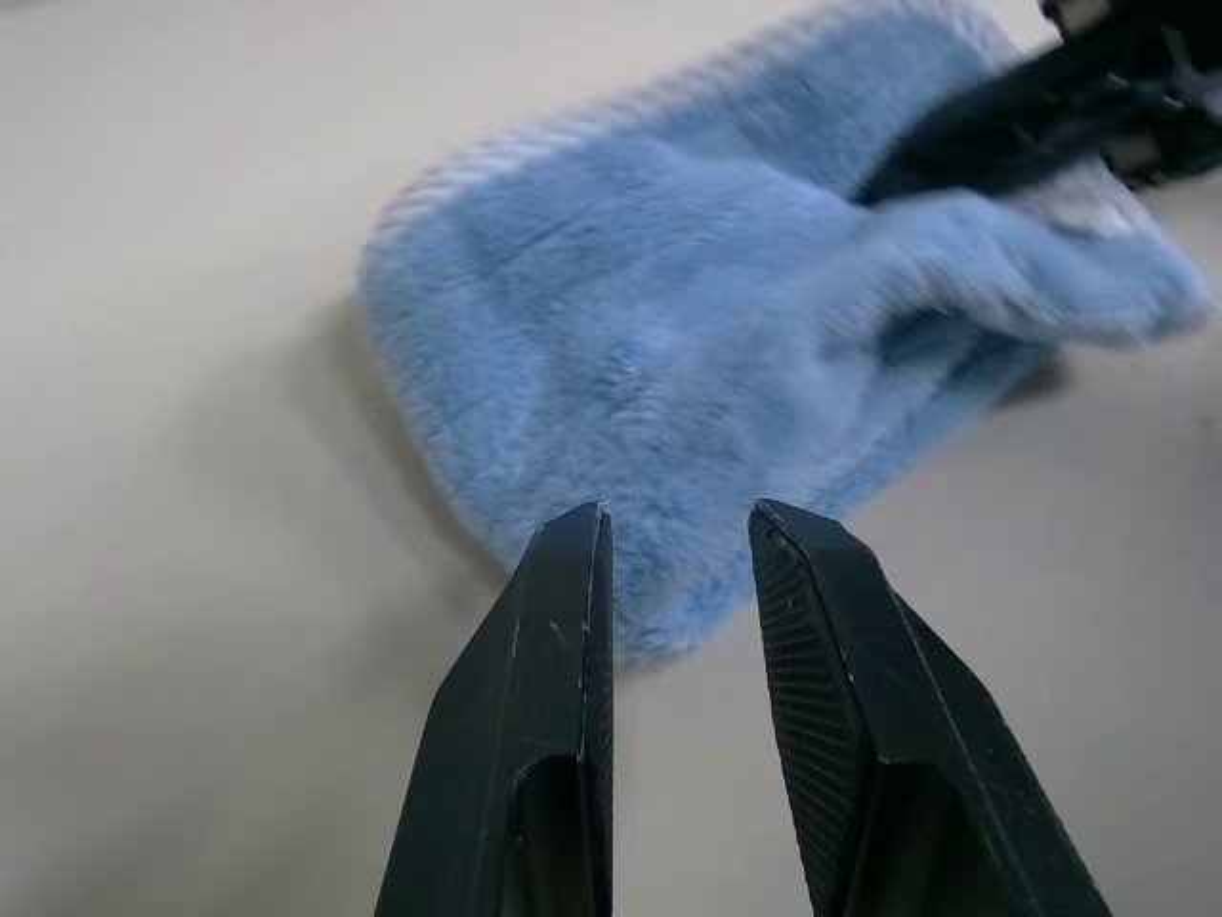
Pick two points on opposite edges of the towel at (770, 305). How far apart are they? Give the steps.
Physical size: about 10.8 cm
Edges: (633, 92), (885, 484)
Size in pixels = sqrt((885 - 633)^2 + (484 - 92)^2) = 466 px
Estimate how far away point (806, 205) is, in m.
0.175
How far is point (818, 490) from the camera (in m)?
0.149
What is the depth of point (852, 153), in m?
0.188
